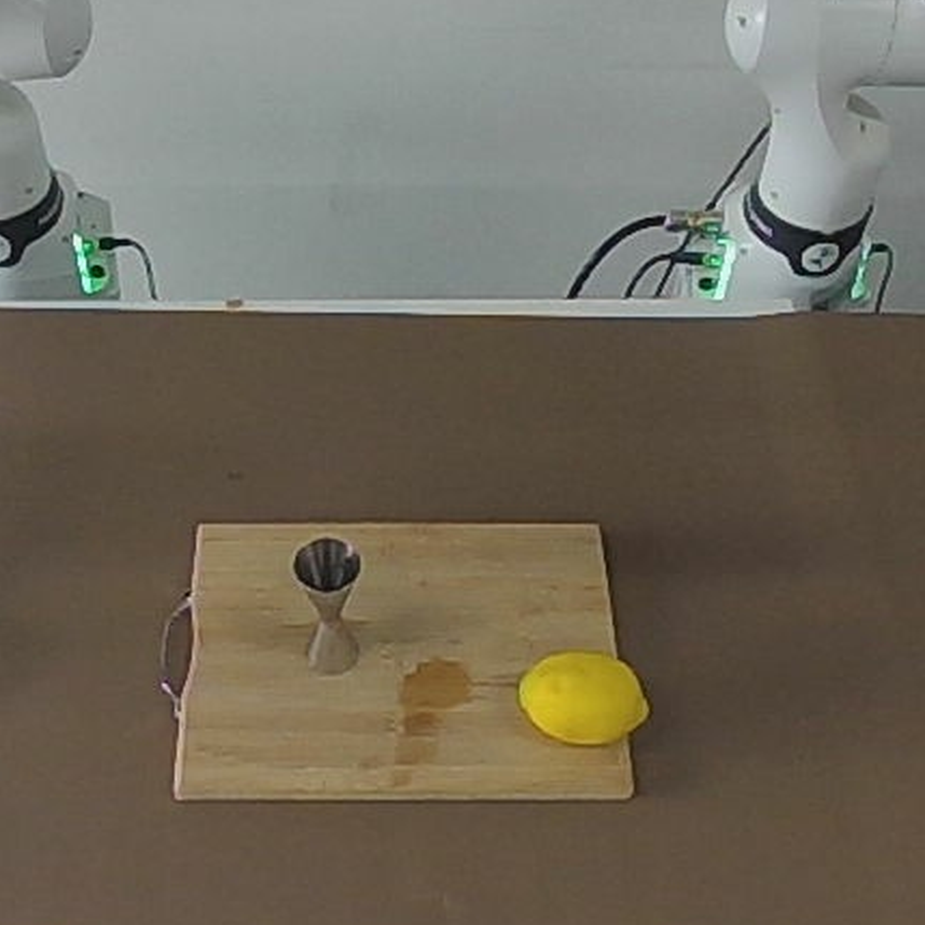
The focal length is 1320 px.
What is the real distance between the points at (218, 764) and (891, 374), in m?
0.71
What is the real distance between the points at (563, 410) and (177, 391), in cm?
34.7
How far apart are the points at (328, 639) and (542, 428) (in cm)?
30.9
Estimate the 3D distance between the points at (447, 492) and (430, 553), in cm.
8.3
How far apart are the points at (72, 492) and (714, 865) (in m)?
0.60
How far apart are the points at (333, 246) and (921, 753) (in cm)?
128.1
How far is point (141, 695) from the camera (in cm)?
100.3
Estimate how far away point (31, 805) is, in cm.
95.1
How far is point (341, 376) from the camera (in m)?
1.20
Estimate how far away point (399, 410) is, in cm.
118.0
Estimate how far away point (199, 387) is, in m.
1.20
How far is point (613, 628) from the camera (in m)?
1.03
